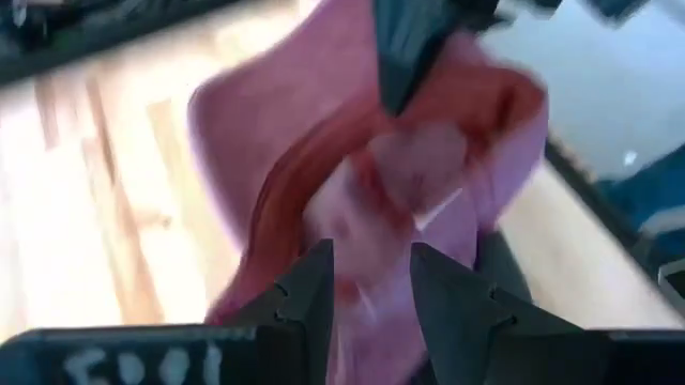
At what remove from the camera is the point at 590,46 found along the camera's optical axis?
57.14 inches

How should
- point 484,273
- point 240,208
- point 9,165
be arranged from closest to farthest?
point 240,208 → point 484,273 → point 9,165

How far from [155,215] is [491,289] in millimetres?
264

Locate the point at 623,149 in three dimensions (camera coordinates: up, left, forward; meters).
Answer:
(0.171, -1.012, 1.248)

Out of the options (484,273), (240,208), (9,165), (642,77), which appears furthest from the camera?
(642,77)

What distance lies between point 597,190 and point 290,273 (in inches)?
10.75

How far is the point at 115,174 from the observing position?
11.18 inches

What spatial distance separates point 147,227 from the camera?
0.864 feet

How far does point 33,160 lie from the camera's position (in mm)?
292

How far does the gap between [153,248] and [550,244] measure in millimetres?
290

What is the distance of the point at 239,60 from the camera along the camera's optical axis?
33.2cm

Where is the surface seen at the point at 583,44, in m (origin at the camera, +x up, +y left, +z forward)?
(0.646, -1.014, 1.458)

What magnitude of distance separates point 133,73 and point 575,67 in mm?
1627

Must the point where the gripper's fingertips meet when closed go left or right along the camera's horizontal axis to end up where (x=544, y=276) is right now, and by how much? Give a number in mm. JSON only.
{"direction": "right", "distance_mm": 127}

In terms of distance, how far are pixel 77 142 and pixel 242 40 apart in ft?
0.578

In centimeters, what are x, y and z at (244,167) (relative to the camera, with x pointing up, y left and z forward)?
(1.6, 5.7, 19.7)

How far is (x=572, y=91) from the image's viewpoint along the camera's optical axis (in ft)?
4.459

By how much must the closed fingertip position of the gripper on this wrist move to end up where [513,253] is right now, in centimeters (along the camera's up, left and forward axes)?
(-2.2, -10.9, 13.6)

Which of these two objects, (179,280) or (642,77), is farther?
(642,77)

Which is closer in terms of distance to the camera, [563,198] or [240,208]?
[240,208]

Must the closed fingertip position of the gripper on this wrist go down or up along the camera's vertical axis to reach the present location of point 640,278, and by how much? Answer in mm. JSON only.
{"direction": "down", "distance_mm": 38}

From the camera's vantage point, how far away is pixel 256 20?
0.354 meters

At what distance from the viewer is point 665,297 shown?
227mm

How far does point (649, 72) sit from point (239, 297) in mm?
1845

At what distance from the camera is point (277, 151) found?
0.676 feet

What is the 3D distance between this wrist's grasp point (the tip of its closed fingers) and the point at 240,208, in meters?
0.102
